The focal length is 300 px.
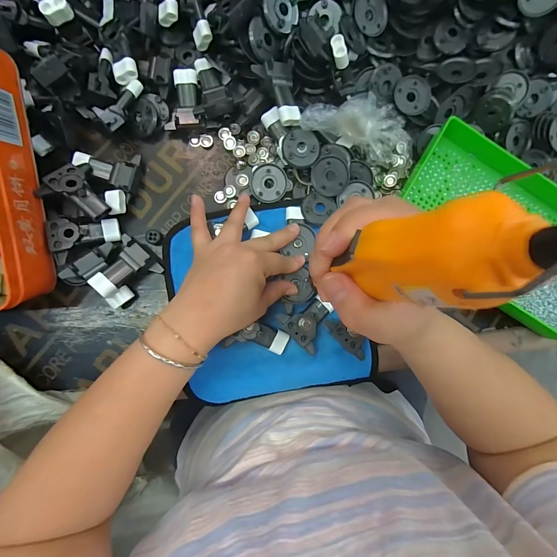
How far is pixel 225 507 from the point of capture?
0.240m

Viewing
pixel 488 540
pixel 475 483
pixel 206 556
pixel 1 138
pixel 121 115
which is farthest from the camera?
pixel 121 115

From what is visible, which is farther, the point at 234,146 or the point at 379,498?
the point at 234,146

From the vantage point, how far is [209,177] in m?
0.361

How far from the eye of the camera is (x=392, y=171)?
1.159 ft

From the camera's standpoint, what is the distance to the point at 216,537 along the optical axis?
21.8 cm

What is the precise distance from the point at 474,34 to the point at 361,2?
0.446ft

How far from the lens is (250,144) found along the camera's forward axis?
0.359m

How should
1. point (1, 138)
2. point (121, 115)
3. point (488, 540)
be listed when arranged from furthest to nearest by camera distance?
point (121, 115) > point (1, 138) > point (488, 540)

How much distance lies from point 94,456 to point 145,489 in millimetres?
525

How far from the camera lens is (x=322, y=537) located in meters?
0.203

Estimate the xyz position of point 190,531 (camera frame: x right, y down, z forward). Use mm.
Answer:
(-67, 193, 232)

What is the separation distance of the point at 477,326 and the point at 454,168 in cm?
19.0

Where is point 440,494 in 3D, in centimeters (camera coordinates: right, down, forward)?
(12.2, 16.2, 22.1)

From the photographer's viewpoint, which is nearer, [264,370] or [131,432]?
[131,432]

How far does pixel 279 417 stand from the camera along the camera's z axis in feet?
1.045

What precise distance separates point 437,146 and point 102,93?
14.55 inches

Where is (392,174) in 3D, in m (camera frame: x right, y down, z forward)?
(0.134, -0.121, 0.354)

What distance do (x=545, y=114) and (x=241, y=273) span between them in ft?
1.327

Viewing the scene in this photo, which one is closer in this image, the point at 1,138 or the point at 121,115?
the point at 1,138

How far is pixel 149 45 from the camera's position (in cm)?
35.6

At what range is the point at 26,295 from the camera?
0.995 ft

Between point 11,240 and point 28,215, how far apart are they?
1.40 inches
